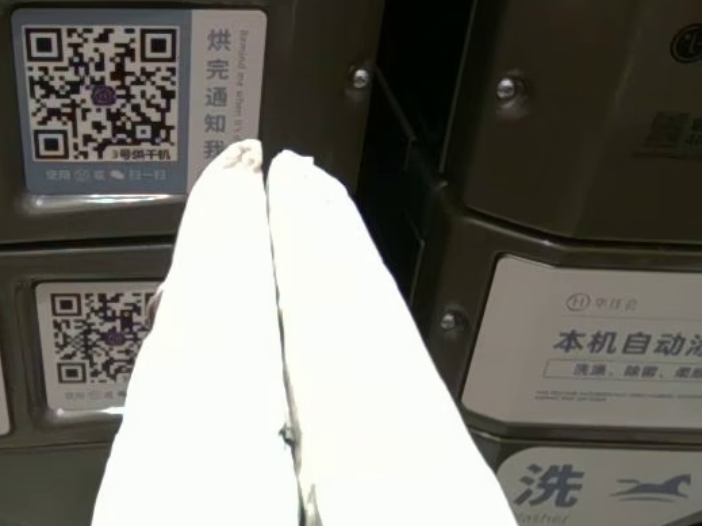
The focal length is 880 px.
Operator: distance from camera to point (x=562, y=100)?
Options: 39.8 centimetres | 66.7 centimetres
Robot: 39.8 centimetres
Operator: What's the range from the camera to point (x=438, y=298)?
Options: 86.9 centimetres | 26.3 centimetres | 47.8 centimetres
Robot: 47.8 centimetres
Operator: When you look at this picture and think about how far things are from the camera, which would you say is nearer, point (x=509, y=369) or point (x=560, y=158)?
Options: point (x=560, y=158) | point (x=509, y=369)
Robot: point (x=560, y=158)
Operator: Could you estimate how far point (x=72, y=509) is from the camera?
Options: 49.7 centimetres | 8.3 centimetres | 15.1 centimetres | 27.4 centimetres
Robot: 49.7 centimetres
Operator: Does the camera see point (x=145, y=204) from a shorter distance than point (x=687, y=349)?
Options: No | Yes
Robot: Yes
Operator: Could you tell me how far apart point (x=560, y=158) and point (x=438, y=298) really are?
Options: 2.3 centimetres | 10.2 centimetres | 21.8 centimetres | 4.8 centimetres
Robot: 10.2 centimetres
